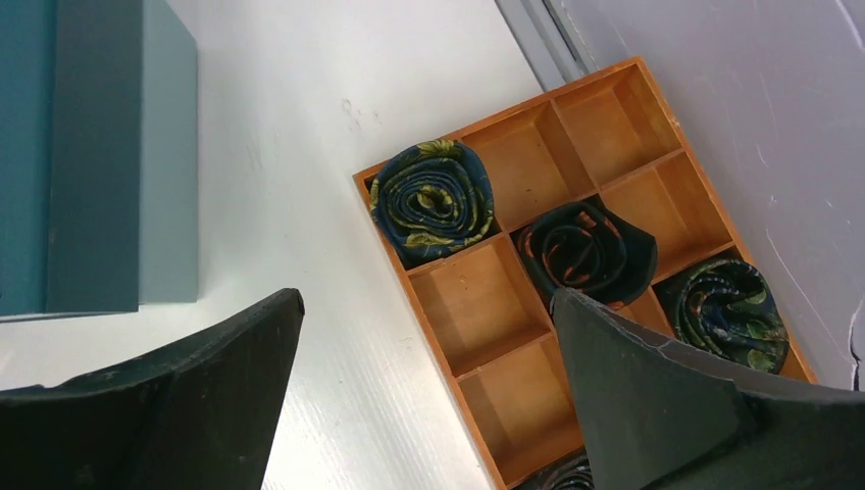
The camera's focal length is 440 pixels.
From the wrist camera view, is the wooden divider tray located at column 478, row 301 on the gripper's left side?

no

How far does the hand need to go straight ahead to be even with the wooden divider tray located at column 478, row 301, in centimetres?

approx. 11.9 centimetres

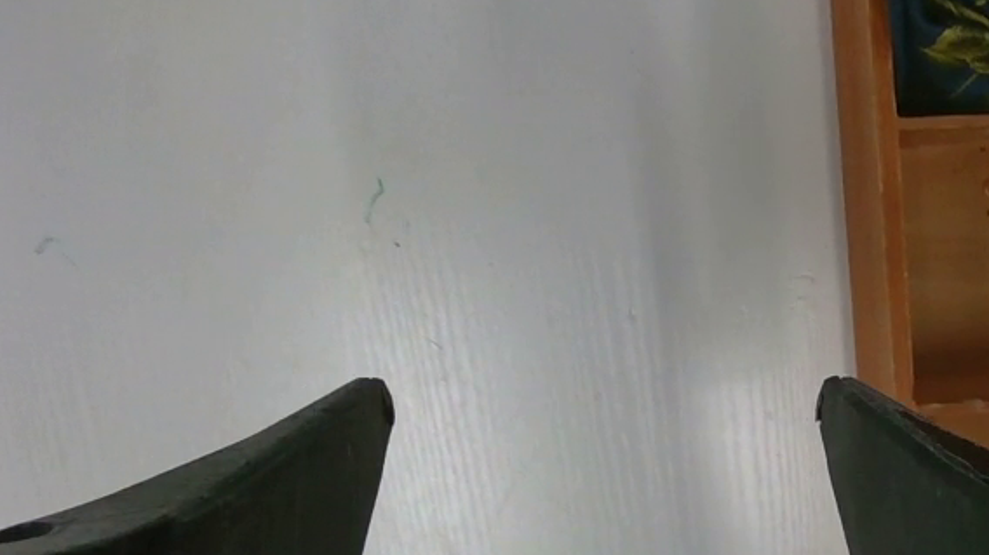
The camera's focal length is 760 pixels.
From the wrist camera view, is the orange tray located at column 862, row 148 on the gripper's left side?

no

How far does the hand need to go straight ahead to be even with the orange tray located at column 862, row 148, in centimetres?

approx. 10.5 centimetres

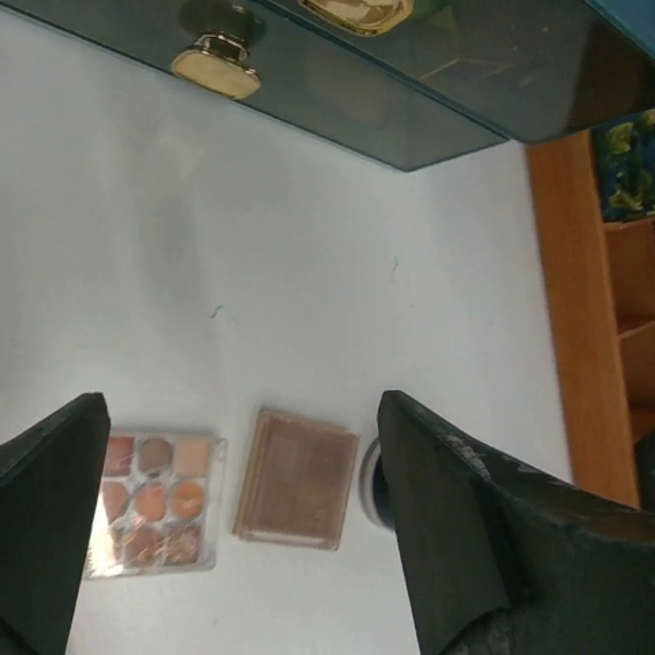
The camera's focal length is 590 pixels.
From the wrist camera view, is the brown palette located at column 299, row 478 on the gripper's left side?

no

How far does the hand need to go straight ahead to be even with the brown palette located at column 299, row 478, in centimetres?

approx. 6.3 centimetres

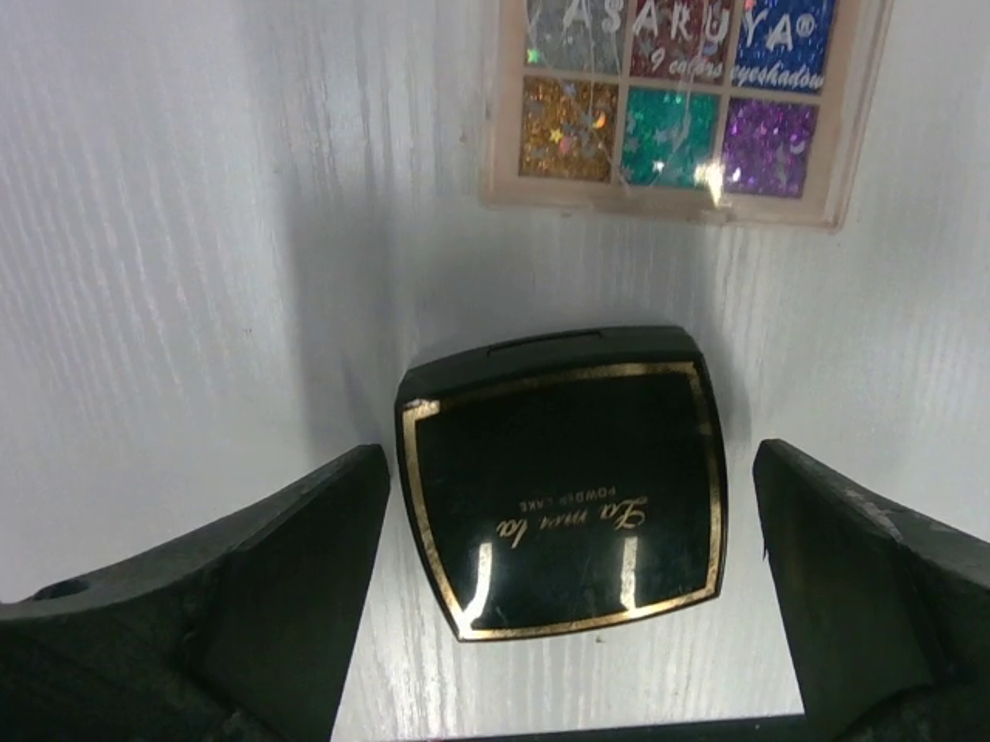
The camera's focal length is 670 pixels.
From the wrist camera view, is the glitter palette on the gripper's left side?

no

How far does the hand need to go straight ahead to be even with the glitter palette, in centimetres?

approx. 3.6 centimetres

